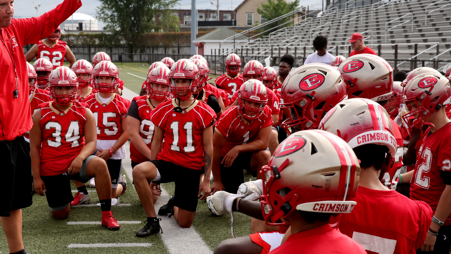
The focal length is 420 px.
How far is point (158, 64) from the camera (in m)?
6.05
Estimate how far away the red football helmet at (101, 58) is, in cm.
748.0
